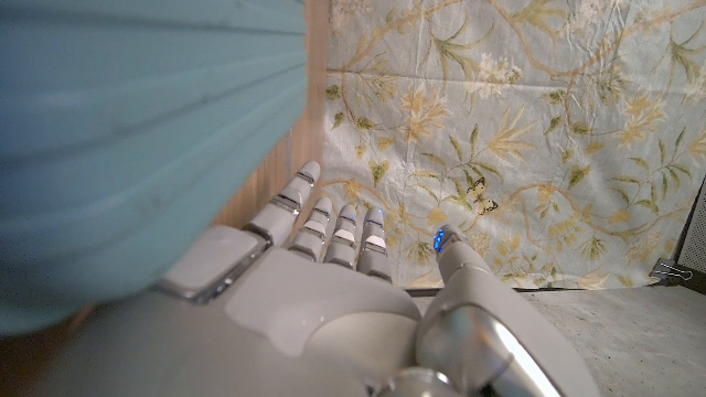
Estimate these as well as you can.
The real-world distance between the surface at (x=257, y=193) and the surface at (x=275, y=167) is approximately 0.043 m.
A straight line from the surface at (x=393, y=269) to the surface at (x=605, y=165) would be 0.503 m long.
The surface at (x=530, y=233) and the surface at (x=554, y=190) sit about 0.103 m from each other.
